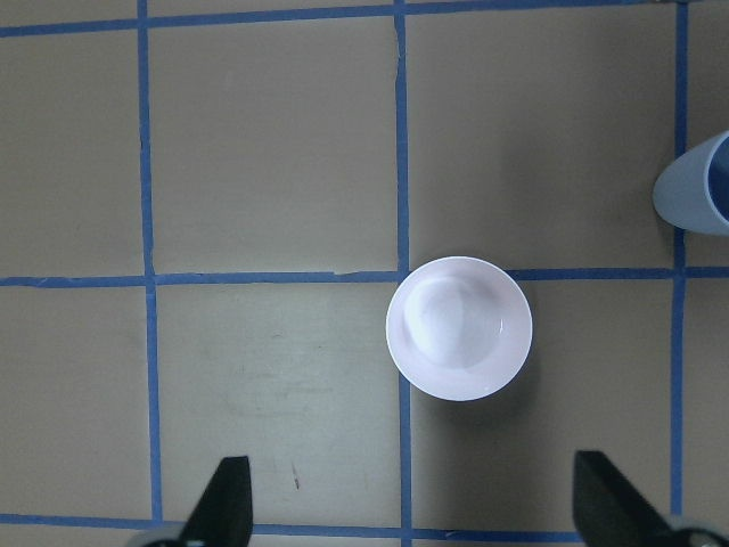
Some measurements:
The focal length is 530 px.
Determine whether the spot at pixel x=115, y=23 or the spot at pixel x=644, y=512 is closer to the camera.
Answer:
The spot at pixel x=644, y=512 is closest.
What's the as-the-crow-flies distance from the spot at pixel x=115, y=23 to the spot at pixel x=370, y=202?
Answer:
Close to 0.294 metres.
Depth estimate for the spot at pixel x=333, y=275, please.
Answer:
0.489 metres or so.
